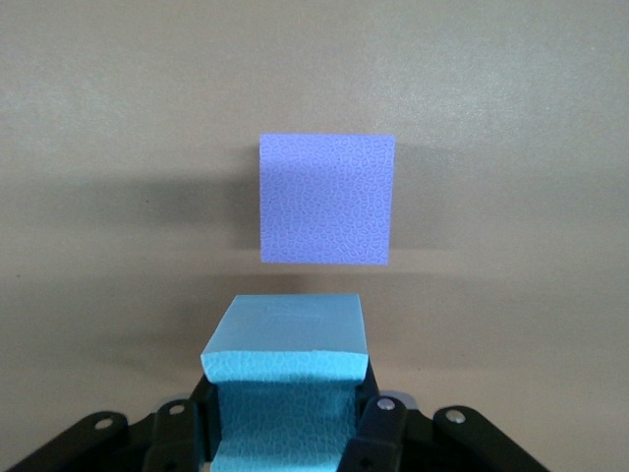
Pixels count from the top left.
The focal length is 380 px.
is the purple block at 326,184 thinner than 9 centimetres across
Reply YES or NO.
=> YES
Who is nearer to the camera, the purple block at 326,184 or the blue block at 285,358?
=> the blue block
